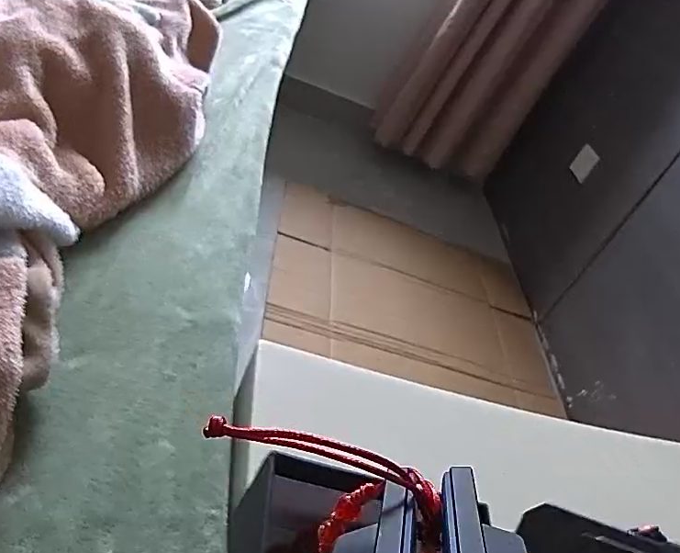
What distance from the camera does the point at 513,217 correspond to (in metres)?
1.648

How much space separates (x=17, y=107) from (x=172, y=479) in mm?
242

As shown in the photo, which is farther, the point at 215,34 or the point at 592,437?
the point at 215,34

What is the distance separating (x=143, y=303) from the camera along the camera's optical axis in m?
0.319

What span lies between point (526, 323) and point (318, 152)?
29.48 inches

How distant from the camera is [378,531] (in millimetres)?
98

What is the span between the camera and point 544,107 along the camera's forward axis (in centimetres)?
166.5

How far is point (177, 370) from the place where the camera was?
0.297 metres

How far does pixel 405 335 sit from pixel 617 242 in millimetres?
534

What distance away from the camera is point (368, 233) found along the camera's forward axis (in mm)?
1378

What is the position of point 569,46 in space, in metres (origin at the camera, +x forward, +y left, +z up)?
(1.494, -0.655, 0.707)

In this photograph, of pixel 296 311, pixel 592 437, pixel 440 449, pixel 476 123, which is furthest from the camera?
pixel 476 123

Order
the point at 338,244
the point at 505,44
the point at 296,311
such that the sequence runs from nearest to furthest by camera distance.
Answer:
the point at 296,311, the point at 338,244, the point at 505,44

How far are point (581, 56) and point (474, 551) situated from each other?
5.822ft

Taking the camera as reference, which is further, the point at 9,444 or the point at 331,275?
the point at 331,275

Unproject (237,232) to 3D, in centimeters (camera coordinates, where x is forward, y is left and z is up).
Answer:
(41.9, 7.7, 3.3)

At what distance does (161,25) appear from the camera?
49.3cm

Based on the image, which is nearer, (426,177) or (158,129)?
(158,129)

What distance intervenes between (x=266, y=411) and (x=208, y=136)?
0.288 metres

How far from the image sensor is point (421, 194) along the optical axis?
166.2cm

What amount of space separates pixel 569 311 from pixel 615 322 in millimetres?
165

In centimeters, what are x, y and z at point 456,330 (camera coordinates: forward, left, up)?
(122.9, -25.7, -11.8)

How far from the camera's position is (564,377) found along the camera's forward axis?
120.1 cm
